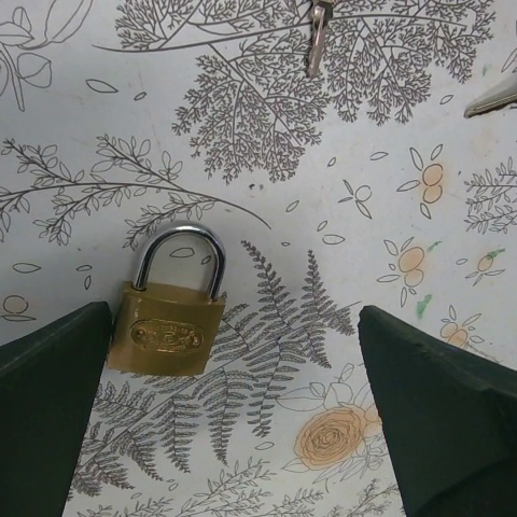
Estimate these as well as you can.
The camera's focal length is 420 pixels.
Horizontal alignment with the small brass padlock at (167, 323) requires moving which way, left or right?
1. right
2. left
2. left
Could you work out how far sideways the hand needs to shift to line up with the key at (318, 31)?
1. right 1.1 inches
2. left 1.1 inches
1. right 1.1 inches
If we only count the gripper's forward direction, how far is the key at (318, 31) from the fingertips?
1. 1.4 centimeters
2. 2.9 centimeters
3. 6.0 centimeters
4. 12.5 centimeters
3. 6.0 centimeters
